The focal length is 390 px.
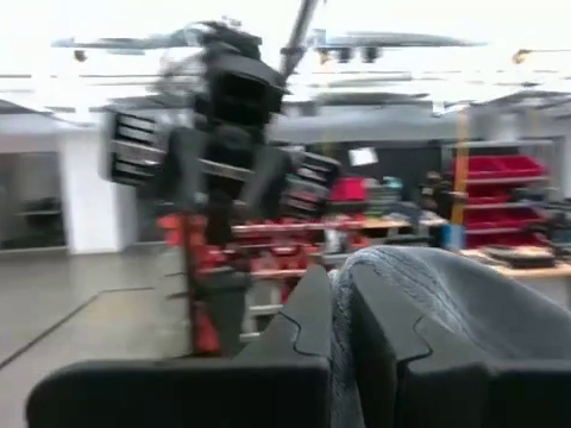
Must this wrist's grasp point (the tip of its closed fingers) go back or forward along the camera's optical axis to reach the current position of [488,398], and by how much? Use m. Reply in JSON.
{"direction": "back", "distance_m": 0.074}

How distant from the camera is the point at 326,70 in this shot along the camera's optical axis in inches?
185.82

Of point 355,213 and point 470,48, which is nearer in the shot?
point 355,213

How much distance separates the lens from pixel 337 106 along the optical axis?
525.0 cm

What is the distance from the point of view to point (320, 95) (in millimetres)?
5124

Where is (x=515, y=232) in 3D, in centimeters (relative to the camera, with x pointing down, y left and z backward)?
(24.2, -303.5, -491.1)

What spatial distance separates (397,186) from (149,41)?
3.501m

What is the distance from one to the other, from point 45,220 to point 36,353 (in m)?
2.838

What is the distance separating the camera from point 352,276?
3.71 inches

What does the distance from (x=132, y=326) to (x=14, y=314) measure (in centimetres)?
152.6

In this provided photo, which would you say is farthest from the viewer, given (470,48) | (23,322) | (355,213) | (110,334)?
(470,48)

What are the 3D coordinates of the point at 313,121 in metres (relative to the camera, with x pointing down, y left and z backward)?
(-1.260, -0.388, -5.240)

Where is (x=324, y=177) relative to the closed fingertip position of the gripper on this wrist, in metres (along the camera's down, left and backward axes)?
(-0.050, -0.019, -0.221)

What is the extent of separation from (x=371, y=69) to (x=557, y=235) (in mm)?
2951

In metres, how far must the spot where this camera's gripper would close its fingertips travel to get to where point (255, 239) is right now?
2.110

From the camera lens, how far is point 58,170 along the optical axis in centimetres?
549.8

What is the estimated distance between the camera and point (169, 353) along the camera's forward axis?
2.811m

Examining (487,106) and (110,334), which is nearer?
(110,334)

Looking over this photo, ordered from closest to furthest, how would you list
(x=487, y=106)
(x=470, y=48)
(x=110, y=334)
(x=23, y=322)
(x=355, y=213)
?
1. (x=355, y=213)
2. (x=110, y=334)
3. (x=23, y=322)
4. (x=470, y=48)
5. (x=487, y=106)

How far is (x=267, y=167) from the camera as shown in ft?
1.011

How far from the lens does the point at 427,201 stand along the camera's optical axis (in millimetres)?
5154

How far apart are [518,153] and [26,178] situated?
6.881 metres

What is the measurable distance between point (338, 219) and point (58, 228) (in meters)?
4.837

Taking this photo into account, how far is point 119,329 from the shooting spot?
3619 mm

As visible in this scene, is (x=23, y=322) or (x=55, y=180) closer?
(x=23, y=322)

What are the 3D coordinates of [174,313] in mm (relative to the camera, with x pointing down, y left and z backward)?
(706, 788, -2745)

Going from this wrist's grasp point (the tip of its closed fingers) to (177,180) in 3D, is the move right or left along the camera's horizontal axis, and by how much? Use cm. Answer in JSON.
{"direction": "left", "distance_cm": 9.3}
